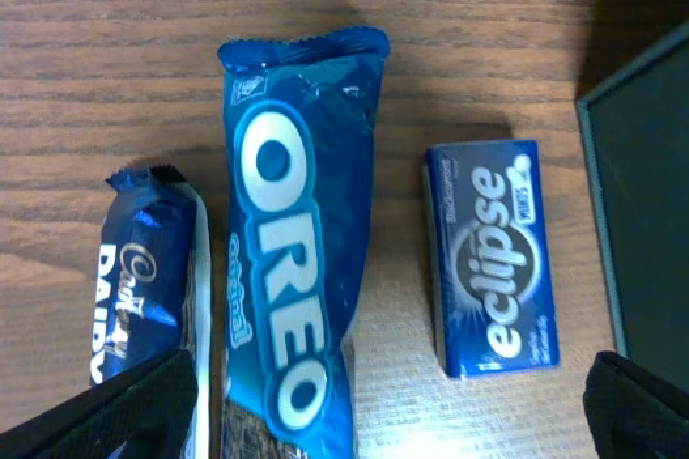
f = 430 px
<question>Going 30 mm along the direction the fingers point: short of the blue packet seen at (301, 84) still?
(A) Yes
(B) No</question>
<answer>(A) Yes</answer>
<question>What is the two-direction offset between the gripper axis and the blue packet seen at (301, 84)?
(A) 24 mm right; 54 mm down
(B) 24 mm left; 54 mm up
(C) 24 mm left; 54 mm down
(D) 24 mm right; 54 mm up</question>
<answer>(B) 24 mm left; 54 mm up</answer>
